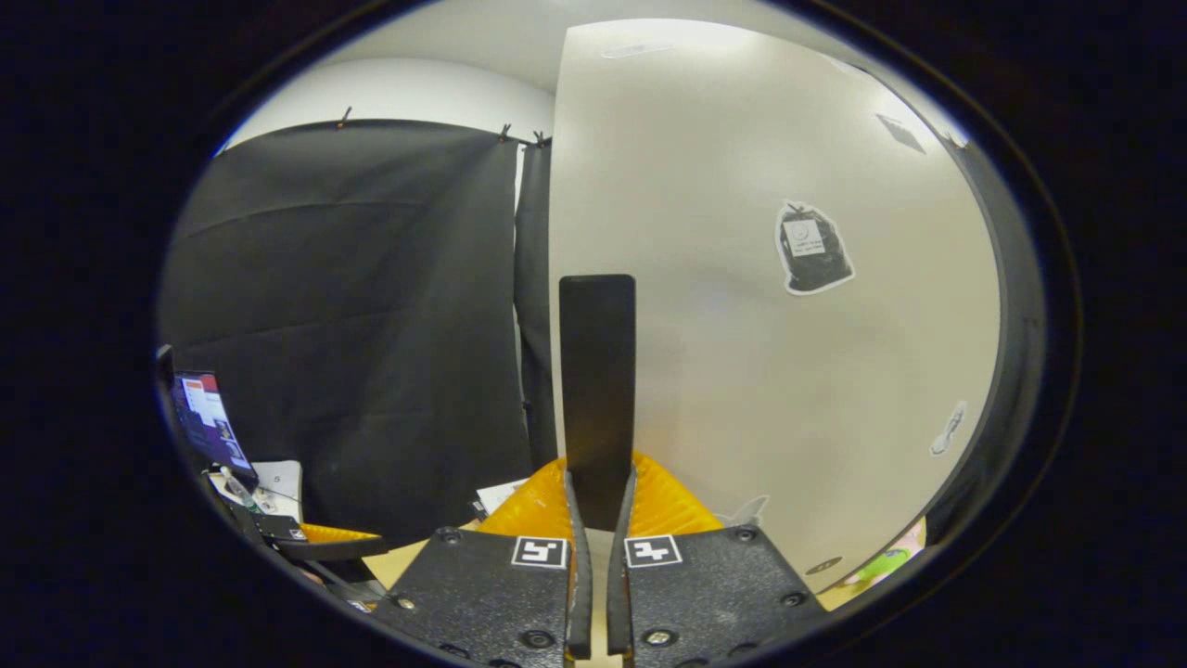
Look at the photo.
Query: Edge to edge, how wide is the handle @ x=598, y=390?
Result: 28 mm
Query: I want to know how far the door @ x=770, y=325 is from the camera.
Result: 116 mm
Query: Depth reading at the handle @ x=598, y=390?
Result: 110 mm
